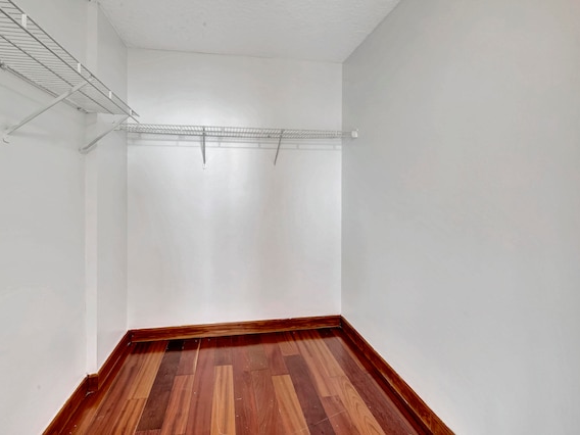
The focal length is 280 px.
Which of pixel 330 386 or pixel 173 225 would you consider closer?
pixel 330 386

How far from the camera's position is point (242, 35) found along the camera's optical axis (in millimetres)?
1970

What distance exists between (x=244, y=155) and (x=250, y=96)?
19.0 inches

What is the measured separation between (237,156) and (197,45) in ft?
2.83

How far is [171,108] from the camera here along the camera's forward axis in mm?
2142

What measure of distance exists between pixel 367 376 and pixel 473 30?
193cm

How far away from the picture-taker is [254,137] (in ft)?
7.51

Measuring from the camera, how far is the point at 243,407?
1522mm

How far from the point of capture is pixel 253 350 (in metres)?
2.10

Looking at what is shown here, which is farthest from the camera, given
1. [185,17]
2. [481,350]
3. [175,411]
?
[185,17]

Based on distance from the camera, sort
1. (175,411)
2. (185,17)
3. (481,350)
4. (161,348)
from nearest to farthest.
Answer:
(481,350)
(175,411)
(185,17)
(161,348)

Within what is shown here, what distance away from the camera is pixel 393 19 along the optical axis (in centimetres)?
175

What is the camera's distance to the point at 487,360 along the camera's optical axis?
3.78 feet

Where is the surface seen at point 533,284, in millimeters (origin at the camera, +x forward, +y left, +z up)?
(991, -817, -226)

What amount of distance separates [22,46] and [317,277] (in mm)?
2259

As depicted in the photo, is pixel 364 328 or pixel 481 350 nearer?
pixel 481 350

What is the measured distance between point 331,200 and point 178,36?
1704mm

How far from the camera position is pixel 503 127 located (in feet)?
3.56

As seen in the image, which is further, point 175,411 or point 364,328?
point 364,328

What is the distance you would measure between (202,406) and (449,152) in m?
1.82

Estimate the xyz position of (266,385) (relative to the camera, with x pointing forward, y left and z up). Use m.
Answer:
(1.71, 0.15, -1.03)

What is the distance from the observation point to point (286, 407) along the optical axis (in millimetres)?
1540

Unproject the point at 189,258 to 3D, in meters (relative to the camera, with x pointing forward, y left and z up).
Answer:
(2.23, 0.82, -0.34)
